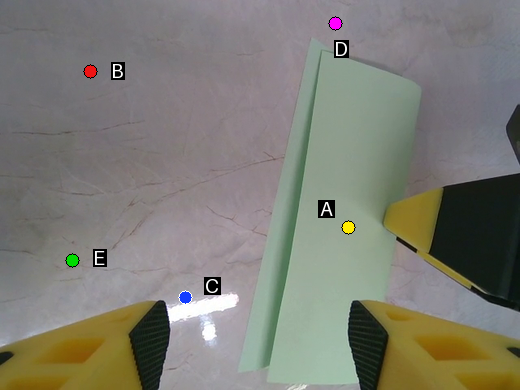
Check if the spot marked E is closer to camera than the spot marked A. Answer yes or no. Yes.
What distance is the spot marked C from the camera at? Roughly 5.9 in.
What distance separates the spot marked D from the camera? Roughly 7.3 in.
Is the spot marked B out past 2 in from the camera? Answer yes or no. Yes.
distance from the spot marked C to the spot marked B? Roughly 4.1 in.
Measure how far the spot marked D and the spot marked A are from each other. Roughly 5.0 in.
